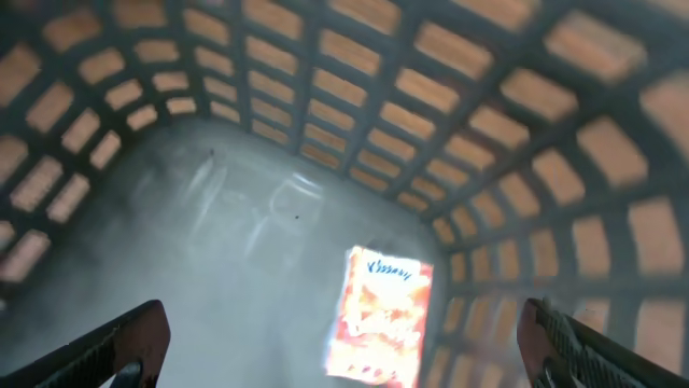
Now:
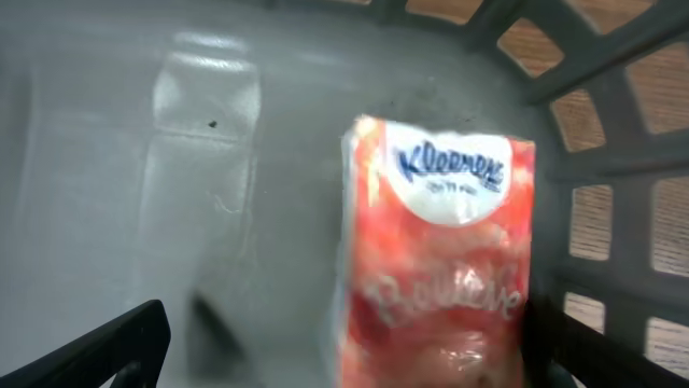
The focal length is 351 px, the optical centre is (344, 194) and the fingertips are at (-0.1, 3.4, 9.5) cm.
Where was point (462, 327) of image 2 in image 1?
[385, 342]
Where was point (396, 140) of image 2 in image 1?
[367, 257]
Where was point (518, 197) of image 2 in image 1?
[420, 289]
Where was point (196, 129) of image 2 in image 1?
[288, 218]
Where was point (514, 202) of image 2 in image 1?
[418, 290]
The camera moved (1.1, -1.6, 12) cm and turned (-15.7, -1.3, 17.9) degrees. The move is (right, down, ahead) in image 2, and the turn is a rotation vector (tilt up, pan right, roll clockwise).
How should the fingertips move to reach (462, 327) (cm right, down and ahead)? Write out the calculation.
Same point in image 1: (385, 342)
Lens distortion: small
With the camera's turn undone = (385, 342) rotated by (15.7, 1.3, -17.9) degrees = (417, 221)
Disparity in y = 221 - 327 = -106 px
Pixels from centre = 221 - 194 = 27 px
Depth = (focal length * move down - pixels from centre * move ahead) / disparity = (351 * (-1.6) - 27 * 12) / (-106) = (-561.6 - 324) / (-106) = -885.6 / (-106) = 8.4 cm
Right of the camera = (x - centre x) * depth / focal length = (462 - 344) * 8.4 / 351 = 2.8 cm
Down from the camera = (y - centre y) * depth / focal length = (327 - 194) * 8.4 / 351 = 3.2 cm
From the fingertips = (right, down, depth) - fingertips = (2.8, 3.2, 8.4) - (-0.1, 3.4, 9.5) = (2.9, -0.2, -1.1) cm
Would closing now pinch that exact spot? maybe
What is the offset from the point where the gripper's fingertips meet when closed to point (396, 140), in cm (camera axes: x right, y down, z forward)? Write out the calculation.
Same point in image 1: (367, 257)
Lens distortion: small, but the parallax is too slight for a reliable depth
Estimated depth ~ 8.5 cm
Right of the camera = (x - centre x) * depth / focal length = (396 - 344) * 8.5 / 351 = 1.3 cm
Down from the camera = (y - centre y) * depth / focal length = (140 - 194) * 8.5 / 351 = -1.3 cm
From the fingertips = (right, down, depth) - fingertips = (1.3, -1.3, 8.5) - (-0.1, 3.4, 9.5) = (1.4, -4.7, -1.0) cm
Would closing now pinch that exact spot? no
